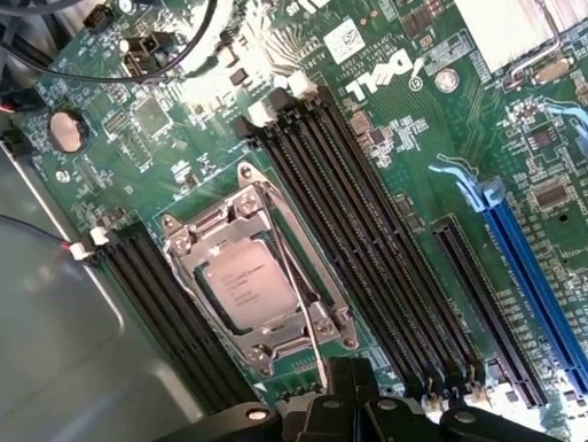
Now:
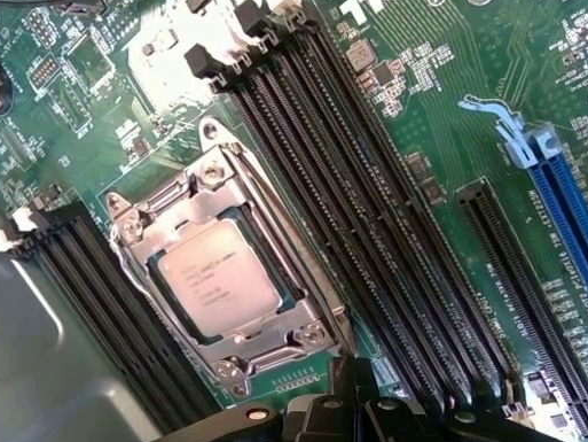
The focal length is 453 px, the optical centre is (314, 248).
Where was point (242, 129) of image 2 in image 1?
[270, 171]
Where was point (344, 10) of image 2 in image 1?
[348, 90]
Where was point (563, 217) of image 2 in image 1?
[506, 247]
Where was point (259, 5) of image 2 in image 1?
[286, 89]
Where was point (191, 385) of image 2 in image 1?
[226, 367]
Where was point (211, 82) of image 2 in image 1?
[249, 141]
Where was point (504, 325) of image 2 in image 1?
[469, 323]
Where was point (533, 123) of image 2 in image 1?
[487, 176]
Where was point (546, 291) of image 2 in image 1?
[499, 298]
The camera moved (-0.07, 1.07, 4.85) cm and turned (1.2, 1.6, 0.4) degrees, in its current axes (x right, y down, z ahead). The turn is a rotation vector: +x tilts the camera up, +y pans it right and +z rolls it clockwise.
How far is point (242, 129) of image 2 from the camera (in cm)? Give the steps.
In image 1: (270, 171)
Lens distortion: small
With the camera's turn undone = (270, 171) rotated by (-1.2, -1.6, -0.4) degrees = (257, 181)
Shift in y = 181 - 129 = 52 px
Pixels from centre = 181 - 248 = -67 px
Depth = (focal length × move down - pixels from centre × move ahead) / shift = (453 × 1.07 - (-67) × 4.85) / 52 = (484.71 - (-324.95)) / 52 = 809.66 / 52 = 15.6 cm
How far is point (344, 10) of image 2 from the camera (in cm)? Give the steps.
In image 1: (348, 90)
Lens distortion: small
With the camera's turn undone = (348, 90) rotated by (-1.2, -1.6, -0.4) degrees = (334, 101)
Shift in y = 101 - 10 = 91 px
Pixels from centre = 101 - 248 = -147 px
Depth = (focal length × move down - pixels from centre × move ahead) / shift = (453 × 1.07 - (-147) × 4.85) / 91 = (484.71 - (-712.95)) / 91 = 1197.66 / 91 = 13.2 cm
